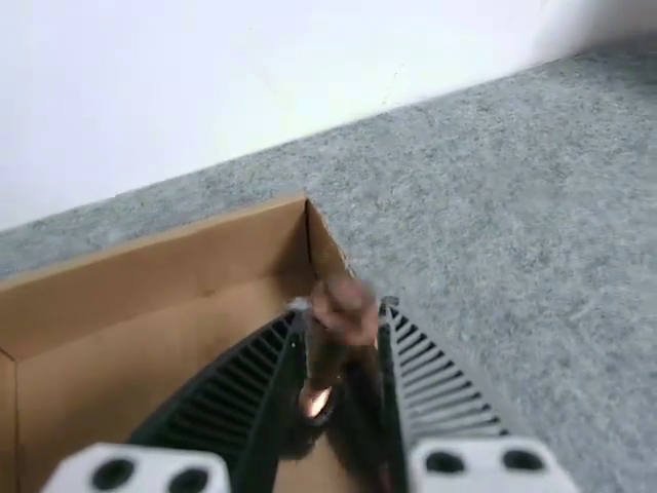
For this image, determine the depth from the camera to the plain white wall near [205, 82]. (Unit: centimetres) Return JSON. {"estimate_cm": 26}
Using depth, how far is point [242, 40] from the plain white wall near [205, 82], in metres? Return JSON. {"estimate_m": 0.03}
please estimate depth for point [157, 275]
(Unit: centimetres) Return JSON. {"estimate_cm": 21}
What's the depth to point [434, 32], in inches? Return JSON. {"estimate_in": 12}
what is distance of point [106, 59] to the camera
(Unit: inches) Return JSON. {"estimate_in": 9}
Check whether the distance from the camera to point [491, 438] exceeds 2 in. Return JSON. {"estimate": true}
